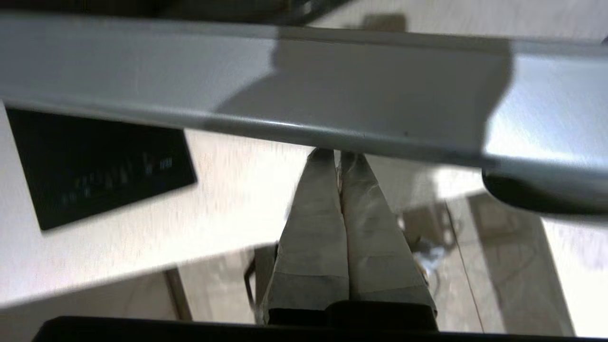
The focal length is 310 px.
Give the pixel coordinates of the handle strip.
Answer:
(332, 114)

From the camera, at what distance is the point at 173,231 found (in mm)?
445

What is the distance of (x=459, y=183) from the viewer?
33.6cm

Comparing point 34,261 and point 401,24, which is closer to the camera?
point 401,24

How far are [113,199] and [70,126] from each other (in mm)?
133

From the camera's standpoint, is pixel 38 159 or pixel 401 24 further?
pixel 38 159

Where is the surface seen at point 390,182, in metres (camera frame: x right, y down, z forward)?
(0.100, 0.013, 0.359)

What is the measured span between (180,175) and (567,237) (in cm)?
46.8

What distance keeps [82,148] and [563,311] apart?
65.9 cm

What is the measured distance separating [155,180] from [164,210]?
0.148 feet

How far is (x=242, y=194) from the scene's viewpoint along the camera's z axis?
411mm

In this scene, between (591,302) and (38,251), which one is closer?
(591,302)

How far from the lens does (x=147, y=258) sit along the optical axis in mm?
460

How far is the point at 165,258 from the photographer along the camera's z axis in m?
0.452

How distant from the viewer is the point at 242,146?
40.5 cm

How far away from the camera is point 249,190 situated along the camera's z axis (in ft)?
1.341

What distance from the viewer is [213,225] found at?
427 mm

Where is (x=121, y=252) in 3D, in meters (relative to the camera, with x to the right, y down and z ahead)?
(-0.280, 0.126, 0.471)
